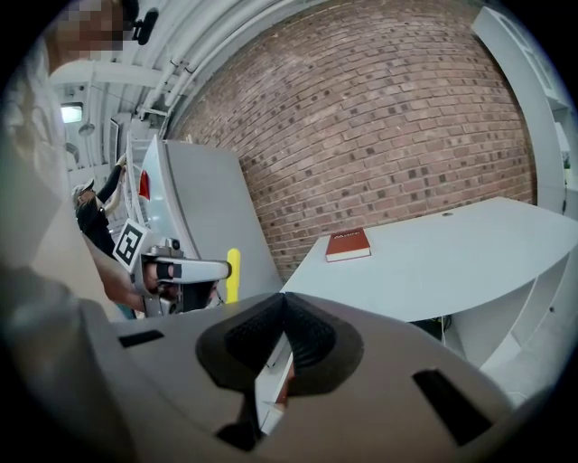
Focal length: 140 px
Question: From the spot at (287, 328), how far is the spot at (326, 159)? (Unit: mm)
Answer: ~815 millimeters

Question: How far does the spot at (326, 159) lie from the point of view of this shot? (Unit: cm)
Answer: ~72.1 centimeters

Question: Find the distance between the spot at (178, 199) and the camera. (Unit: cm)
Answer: ~50.3 centimeters

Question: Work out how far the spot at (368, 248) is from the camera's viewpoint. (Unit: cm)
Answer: ~44.7 centimeters

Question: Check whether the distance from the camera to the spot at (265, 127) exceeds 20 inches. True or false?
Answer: true

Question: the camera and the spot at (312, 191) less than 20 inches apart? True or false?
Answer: false

